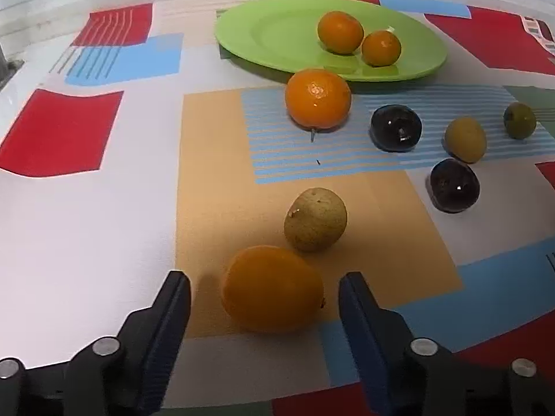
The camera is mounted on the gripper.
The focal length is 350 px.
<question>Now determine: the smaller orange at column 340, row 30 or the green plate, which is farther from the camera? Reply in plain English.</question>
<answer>Of the two, the smaller orange at column 340, row 30 and the green plate, the farther is the green plate.</answer>
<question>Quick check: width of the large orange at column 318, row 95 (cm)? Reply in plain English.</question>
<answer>The large orange at column 318, row 95 is approximately 3.9 centimeters in width.</answer>
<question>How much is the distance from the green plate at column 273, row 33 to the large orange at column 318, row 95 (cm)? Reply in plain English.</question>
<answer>The real-world distance between the green plate at column 273, row 33 and the large orange at column 318, row 95 is approximately 16.0 centimeters.</answer>
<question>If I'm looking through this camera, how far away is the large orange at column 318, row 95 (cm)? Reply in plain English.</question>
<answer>The estimated depth of the large orange at column 318, row 95 from the camera is 19.5 centimeters.</answer>
